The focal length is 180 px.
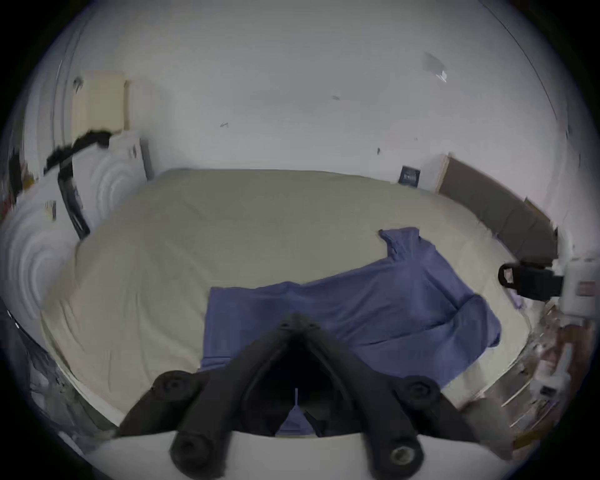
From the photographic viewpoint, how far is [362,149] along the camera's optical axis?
991mm

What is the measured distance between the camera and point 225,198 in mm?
618

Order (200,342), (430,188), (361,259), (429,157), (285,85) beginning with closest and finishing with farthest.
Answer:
(200,342)
(361,259)
(285,85)
(429,157)
(430,188)

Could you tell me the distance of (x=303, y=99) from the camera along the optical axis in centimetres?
79.8

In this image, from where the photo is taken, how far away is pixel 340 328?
27.1cm

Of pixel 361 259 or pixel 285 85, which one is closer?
pixel 361 259

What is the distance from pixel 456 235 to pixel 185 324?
0.95 metres

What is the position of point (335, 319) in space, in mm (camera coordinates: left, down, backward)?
(-60, 136, -285)

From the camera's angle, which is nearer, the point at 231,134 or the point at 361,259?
the point at 361,259

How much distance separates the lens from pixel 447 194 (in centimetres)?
96.3

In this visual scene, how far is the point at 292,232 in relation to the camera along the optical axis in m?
0.48

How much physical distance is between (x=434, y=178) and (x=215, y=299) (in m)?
1.59

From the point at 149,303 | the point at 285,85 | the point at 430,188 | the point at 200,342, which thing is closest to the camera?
the point at 200,342

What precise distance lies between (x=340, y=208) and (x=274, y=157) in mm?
626

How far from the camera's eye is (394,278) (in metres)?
0.37

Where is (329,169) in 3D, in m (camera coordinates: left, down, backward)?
(-0.190, -0.457, -1.075)

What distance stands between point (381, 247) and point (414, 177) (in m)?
1.01

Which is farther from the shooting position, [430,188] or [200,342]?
[430,188]

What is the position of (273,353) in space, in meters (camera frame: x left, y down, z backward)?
(0.012, 0.051, -0.069)

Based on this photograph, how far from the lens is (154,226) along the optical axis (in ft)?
1.46

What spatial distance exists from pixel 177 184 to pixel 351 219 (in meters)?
0.81

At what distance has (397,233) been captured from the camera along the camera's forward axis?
508mm

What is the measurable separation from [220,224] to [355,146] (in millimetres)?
938
